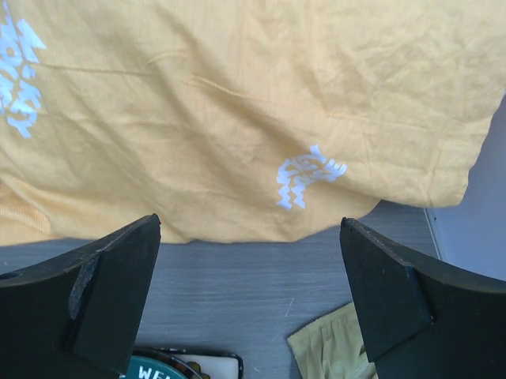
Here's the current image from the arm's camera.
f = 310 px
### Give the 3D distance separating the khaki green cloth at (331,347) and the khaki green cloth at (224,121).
about 0.271 m

